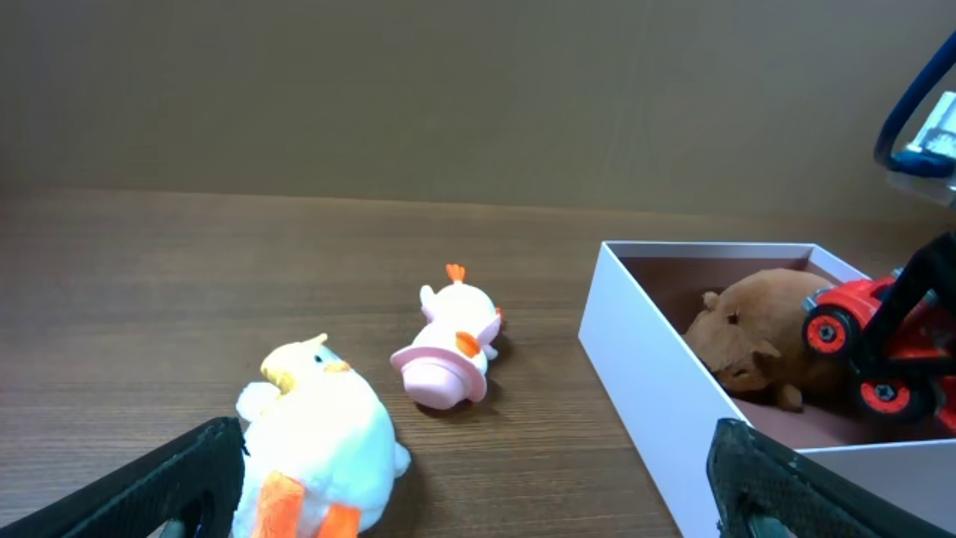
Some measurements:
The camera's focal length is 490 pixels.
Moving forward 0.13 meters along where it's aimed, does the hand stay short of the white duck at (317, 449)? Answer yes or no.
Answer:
No
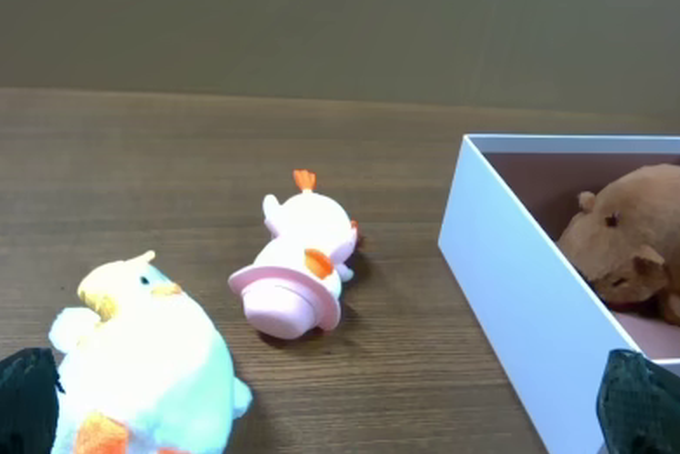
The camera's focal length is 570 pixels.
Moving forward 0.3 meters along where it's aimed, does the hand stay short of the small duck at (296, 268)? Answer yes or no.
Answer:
No
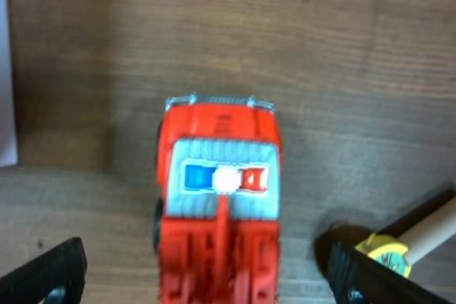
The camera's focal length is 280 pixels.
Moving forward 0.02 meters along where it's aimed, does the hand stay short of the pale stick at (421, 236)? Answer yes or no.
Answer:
Yes
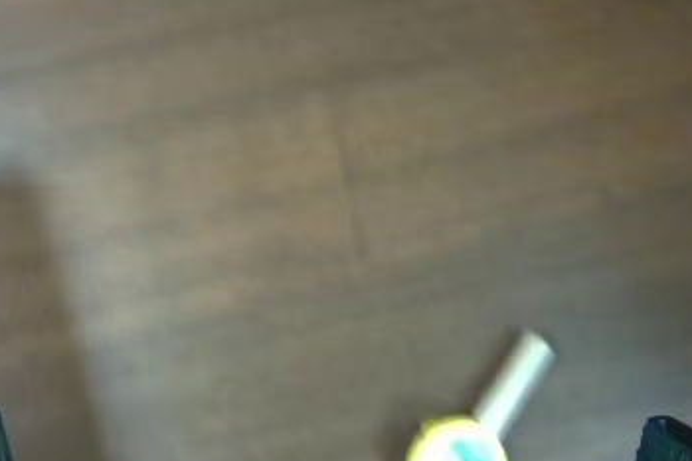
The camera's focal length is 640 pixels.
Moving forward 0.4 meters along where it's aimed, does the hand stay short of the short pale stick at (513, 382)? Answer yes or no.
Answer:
No
